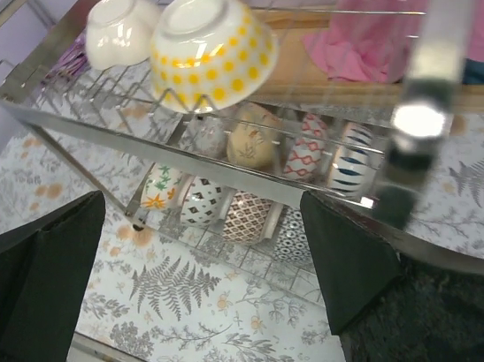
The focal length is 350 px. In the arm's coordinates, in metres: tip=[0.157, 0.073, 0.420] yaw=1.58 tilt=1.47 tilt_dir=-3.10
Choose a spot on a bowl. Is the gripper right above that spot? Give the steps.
Bowl: pixel (213, 50)
Going straight down, the gripper lands at: (295, 326)
Gap right in the image: about -0.005 m
Gap up in the image: about 0.141 m
Image right, in the arm's axes = (cos(yaw), sin(yaw)) = (cos(1.58), sin(1.58)) = (-0.009, 1.000)
Image up, in the arm's axes = (-sin(yaw), cos(yaw)) = (-1.000, -0.009)
Move = gap right * image right + gap up * image up = -0.005 * (-0.009, 1.000) + 0.141 * (-1.000, -0.009) = (-0.141, -0.006) m
Goal = tip + move = (0.157, 0.073) + (-0.141, -0.006) = (0.016, 0.067) m
Length of the move = sqrt((-0.141)^2 + (-0.006)^2) = 0.141 m
Lined up (within 0.02 m)? 0.141 >= 0.02, so no
